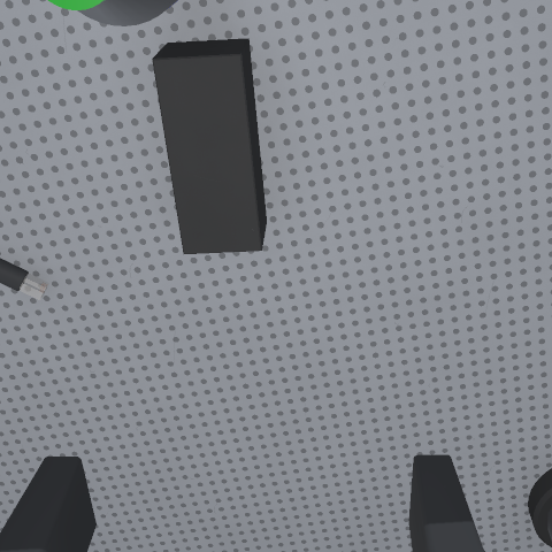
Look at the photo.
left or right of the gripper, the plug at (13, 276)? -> For the plug at (13, 276), it's left.
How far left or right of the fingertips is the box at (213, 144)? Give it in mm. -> Should be 48 mm to the left.
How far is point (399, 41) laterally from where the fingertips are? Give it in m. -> 0.058 m to the right, roughly.
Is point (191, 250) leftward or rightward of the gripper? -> Left, I think.
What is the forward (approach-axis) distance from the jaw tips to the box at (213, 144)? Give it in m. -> 0.297 m from the fingertips.
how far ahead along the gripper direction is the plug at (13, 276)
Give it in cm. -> Roughly 32.7 cm ahead of the tips.
